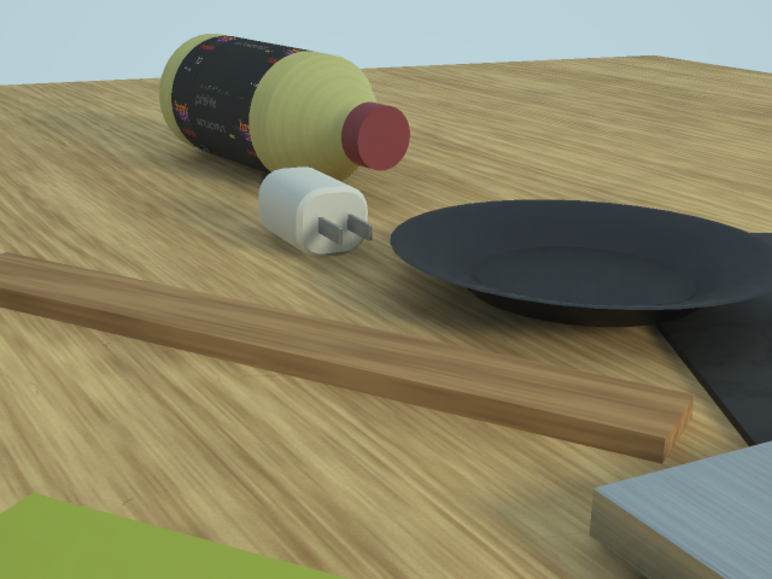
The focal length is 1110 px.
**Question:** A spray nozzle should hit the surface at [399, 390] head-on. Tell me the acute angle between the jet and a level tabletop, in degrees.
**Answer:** Approx. 0 degrees.

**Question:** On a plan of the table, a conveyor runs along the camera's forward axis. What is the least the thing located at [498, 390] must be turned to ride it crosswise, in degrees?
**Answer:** Approx. 28 degrees.

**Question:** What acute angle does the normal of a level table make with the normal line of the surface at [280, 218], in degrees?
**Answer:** Approx. 89 degrees.

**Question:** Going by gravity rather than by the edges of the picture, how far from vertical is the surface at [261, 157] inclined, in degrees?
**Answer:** Approx. 32 degrees.

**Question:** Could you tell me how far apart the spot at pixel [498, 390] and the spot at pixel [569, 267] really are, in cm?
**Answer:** Approx. 12 cm.

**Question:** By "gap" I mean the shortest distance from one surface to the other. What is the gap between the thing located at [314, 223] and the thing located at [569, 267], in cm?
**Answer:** Approx. 1 cm.

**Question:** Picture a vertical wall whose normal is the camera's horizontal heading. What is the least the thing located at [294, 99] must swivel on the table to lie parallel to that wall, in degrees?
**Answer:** Approx. 53 degrees.

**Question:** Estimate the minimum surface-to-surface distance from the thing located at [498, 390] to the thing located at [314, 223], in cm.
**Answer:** Approx. 6 cm.

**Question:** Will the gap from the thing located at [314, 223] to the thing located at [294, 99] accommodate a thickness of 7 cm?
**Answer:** No.

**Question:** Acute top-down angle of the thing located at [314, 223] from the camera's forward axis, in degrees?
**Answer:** Approx. 29 degrees.

